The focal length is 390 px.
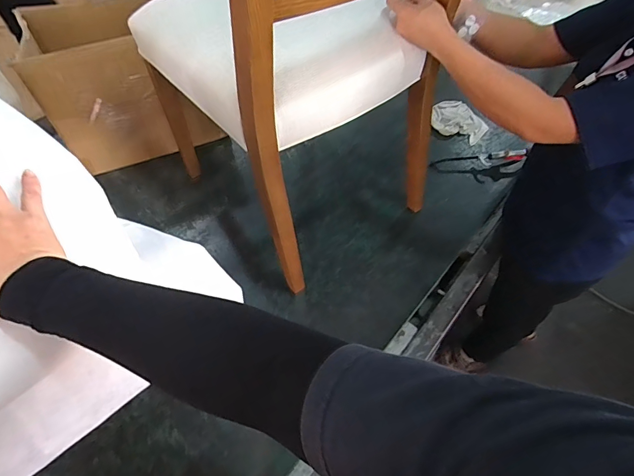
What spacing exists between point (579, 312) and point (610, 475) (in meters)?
1.633

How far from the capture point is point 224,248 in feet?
3.271

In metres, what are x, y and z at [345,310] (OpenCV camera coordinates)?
(0.065, 0.161, 0.859)

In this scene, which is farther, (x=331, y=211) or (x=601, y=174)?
(x=331, y=211)

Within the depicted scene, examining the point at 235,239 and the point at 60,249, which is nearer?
the point at 60,249

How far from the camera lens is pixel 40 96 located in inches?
37.71

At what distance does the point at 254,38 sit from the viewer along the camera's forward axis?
0.462 meters

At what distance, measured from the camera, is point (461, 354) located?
56.54 inches

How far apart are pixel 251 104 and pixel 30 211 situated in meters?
0.298

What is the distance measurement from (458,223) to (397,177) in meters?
0.232

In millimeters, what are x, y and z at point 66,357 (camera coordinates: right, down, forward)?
(-249, 118, 386)

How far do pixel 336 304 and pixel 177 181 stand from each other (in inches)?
24.36

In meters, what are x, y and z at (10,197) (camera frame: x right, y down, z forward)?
(-0.301, -0.040, 0.383)

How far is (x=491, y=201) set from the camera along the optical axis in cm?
105.8

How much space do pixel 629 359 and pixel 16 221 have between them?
5.934 ft

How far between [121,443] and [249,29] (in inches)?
28.83

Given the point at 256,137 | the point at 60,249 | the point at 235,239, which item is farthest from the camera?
the point at 235,239

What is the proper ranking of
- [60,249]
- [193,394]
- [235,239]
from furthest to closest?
[235,239]
[60,249]
[193,394]

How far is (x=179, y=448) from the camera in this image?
0.708 meters

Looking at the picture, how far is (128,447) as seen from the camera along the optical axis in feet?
2.336

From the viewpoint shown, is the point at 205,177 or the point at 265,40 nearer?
the point at 265,40

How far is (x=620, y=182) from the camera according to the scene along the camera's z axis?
651 millimetres

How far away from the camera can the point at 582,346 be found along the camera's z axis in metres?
1.500
